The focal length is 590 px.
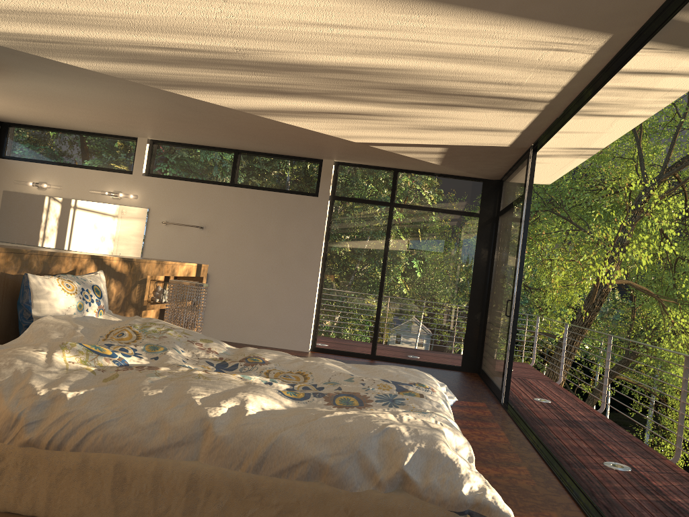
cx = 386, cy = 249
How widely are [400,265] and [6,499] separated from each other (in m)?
6.16

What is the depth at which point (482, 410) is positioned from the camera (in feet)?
17.2

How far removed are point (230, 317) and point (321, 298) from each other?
1180mm

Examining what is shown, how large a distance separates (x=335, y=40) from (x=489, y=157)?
345 centimetres

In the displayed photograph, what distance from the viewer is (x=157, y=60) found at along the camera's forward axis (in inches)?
129

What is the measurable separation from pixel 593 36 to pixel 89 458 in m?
2.96

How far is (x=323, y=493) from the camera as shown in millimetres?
1631

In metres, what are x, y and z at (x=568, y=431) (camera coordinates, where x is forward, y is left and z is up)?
(4.83, -1.48, -1.47)

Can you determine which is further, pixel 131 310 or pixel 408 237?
pixel 408 237

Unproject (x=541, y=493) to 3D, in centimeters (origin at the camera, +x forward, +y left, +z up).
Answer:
(322, -84, -132)

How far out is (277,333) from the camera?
298 inches

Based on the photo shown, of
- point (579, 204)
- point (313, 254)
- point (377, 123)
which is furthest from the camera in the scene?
point (579, 204)

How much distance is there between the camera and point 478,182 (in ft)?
25.2

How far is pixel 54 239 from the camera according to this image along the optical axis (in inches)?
304

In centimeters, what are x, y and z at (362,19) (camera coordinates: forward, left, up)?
(285, 11, 110)

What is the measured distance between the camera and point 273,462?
166cm

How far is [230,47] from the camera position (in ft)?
10.3

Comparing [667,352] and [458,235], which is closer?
[458,235]

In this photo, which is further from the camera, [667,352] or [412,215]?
[667,352]

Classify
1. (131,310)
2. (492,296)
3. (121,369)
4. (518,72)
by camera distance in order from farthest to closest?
(492,296) → (131,310) → (518,72) → (121,369)

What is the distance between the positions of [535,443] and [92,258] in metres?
3.16

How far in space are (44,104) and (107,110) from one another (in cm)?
64

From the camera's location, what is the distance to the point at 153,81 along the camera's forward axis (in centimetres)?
362
